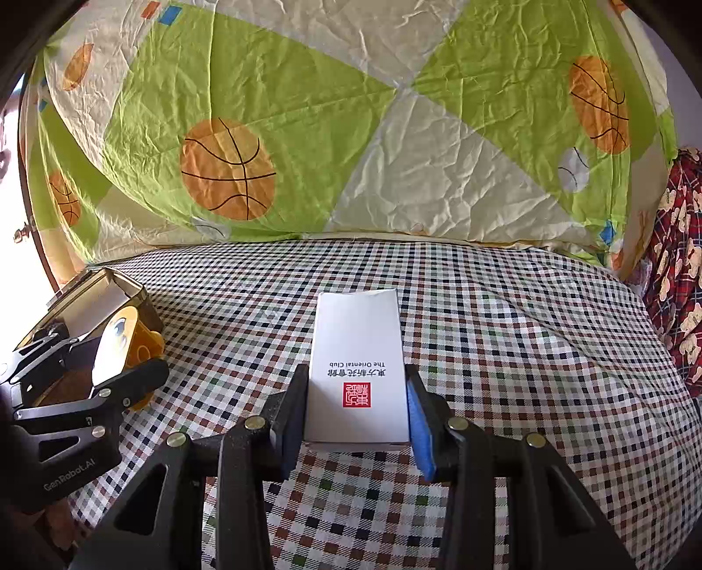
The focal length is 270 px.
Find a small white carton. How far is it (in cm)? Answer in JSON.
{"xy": [356, 394], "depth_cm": 10.3}
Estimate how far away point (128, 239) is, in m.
0.403
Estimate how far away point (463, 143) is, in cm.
26.5
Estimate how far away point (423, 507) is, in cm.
11.1
